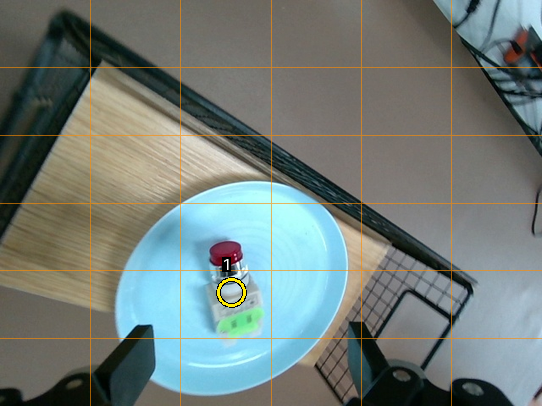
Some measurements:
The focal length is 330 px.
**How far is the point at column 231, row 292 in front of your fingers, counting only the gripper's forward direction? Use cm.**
7.3 cm

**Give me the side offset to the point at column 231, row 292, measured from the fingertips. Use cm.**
2.0 cm left

